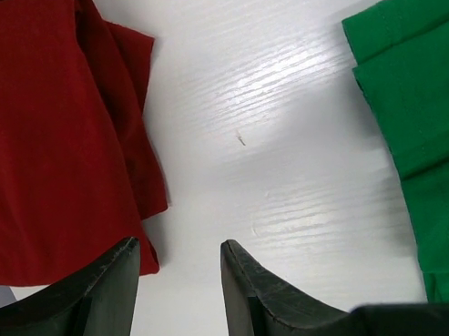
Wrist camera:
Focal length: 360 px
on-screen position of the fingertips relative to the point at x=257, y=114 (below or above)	Below.
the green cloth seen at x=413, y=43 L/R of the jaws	Right.
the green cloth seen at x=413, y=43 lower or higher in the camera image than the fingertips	Higher.
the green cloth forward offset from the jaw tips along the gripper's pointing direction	6.7cm.
